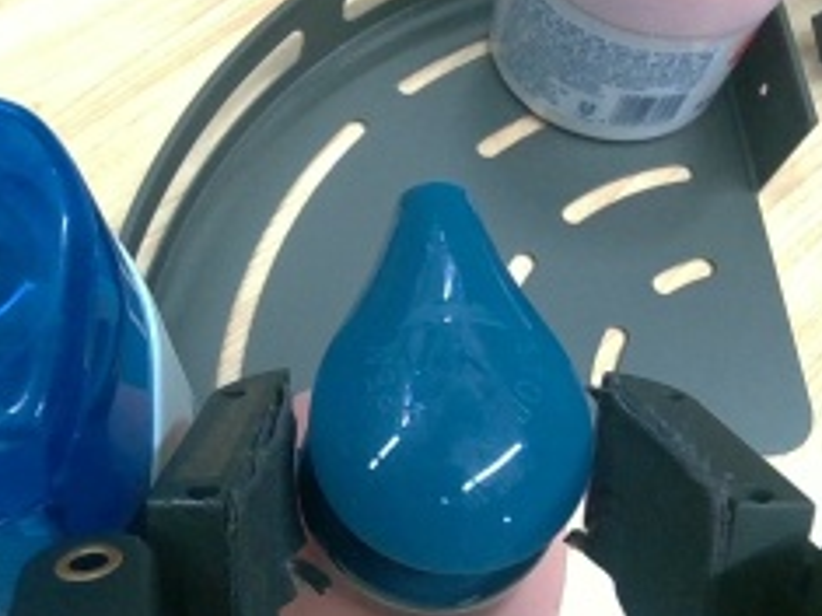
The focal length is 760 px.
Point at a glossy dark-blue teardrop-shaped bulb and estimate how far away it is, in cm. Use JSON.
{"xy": [449, 425], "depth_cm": 9.1}
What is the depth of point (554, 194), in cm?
27.7
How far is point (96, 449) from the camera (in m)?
0.075
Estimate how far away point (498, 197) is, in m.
0.274
